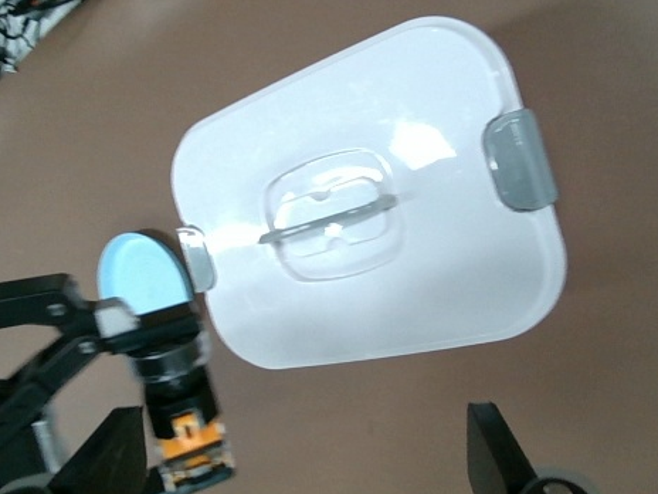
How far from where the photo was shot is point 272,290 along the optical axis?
489mm

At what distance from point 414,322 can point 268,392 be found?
36.0 cm

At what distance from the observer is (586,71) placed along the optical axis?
45.8 cm

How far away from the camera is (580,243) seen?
19.34 inches

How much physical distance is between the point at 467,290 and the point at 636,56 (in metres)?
0.247

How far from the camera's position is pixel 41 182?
2.931ft

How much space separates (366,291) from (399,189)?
8.9 cm

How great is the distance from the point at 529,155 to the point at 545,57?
17.5 centimetres

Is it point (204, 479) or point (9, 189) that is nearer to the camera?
point (204, 479)

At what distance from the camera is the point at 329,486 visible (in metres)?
0.708

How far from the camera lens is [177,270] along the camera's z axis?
0.730 m

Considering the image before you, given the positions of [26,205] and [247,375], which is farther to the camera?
[26,205]

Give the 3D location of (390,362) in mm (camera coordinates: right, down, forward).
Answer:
(69, 129, 621)

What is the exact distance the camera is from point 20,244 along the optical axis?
962mm

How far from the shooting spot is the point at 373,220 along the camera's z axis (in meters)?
0.423

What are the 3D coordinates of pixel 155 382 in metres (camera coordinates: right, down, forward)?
(-0.093, 0.073, 0.301)
